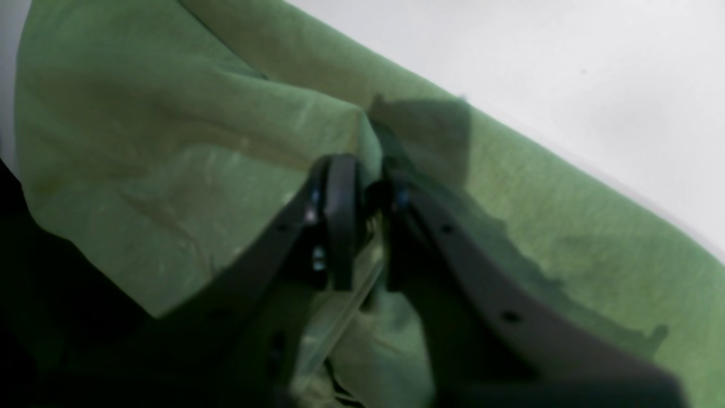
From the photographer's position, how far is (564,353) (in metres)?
0.050

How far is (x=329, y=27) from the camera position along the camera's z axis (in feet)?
0.382

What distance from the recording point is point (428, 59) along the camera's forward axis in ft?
0.359

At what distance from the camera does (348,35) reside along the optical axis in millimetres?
115

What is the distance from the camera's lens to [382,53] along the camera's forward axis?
113 mm

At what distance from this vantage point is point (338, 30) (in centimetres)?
11.6

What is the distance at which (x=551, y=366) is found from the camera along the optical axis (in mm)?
47
